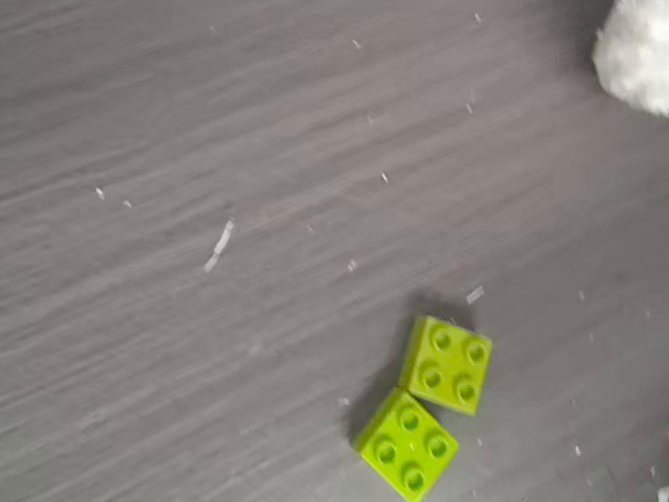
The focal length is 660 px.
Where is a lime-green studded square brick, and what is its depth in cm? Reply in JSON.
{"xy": [449, 356], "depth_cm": 28.8}
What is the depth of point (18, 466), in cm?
26.9
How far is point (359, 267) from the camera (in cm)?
30.6
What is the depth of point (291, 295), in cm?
29.9
